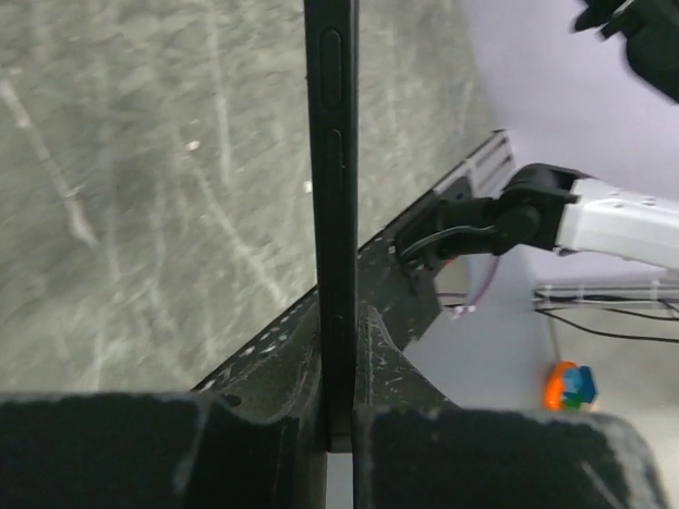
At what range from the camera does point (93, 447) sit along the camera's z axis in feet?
0.107

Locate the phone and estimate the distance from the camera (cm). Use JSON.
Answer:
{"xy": [331, 178], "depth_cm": 8.0}

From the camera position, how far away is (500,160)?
2.362 feet

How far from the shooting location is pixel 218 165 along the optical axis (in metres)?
0.322

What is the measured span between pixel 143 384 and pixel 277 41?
0.266 metres

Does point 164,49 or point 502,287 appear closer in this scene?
point 164,49

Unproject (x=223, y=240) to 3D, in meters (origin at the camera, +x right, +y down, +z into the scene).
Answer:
(-0.077, -0.009, 0.320)

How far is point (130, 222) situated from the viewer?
273 millimetres

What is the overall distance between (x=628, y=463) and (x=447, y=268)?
0.536 metres

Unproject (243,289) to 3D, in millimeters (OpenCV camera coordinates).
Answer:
(-66, 24, 330)

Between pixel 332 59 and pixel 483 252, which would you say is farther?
pixel 483 252

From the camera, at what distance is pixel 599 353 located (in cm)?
95.1

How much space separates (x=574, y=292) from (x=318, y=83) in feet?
2.638

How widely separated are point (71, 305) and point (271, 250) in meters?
0.140

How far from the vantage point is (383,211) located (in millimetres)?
465

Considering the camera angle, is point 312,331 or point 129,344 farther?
point 129,344

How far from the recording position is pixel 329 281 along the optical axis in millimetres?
90

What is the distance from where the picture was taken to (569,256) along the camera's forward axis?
76.5 centimetres
